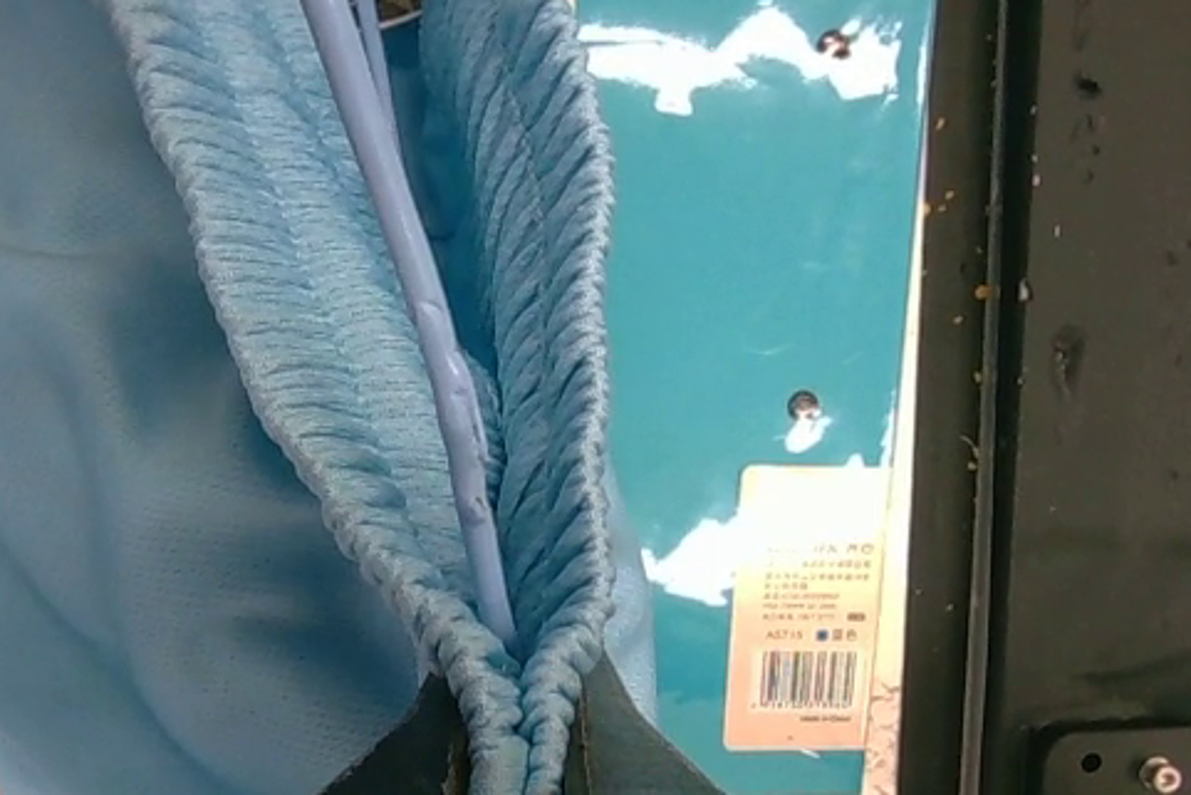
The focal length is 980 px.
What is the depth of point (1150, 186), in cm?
26.8
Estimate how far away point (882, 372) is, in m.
0.250
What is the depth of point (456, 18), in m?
0.173
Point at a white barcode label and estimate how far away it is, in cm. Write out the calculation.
Position in the image: (793, 677)
Edge pixels: (758, 679), (857, 679)
Apparent size = 857 - 758 = 99 px
Physical size ≈ 2.8 cm
Distance = focal length × physical size / apparent size = 980 × 2.8 / 99 = 27.7 cm
